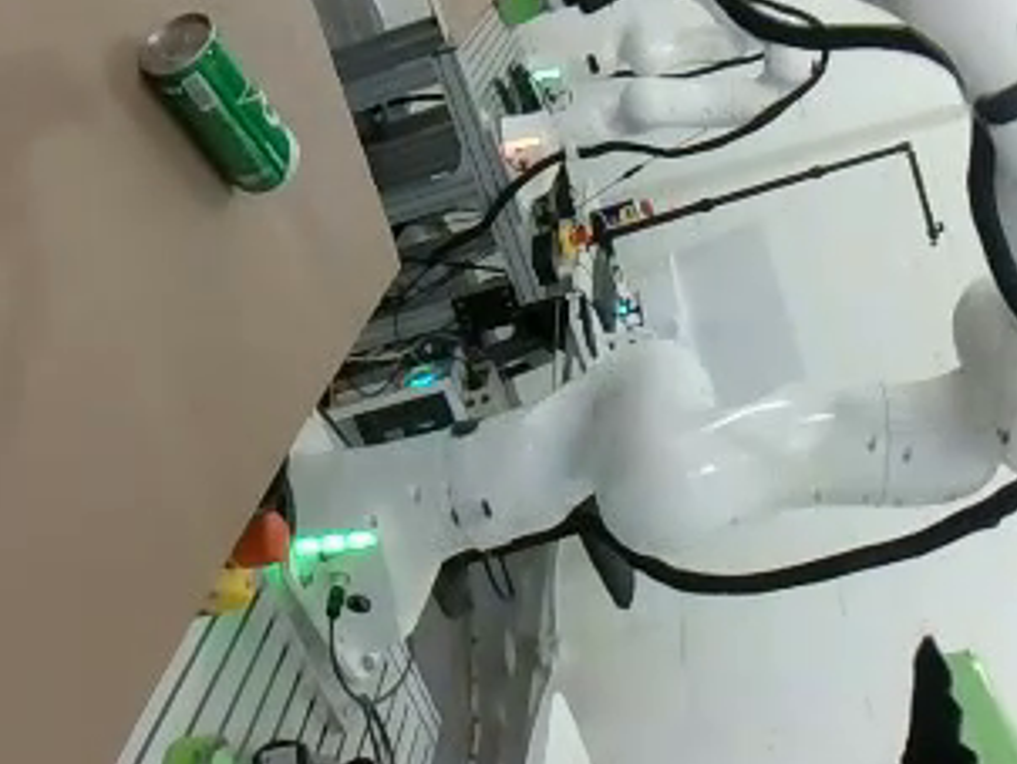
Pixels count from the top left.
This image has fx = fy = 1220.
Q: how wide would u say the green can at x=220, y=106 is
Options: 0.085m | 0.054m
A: 0.054m
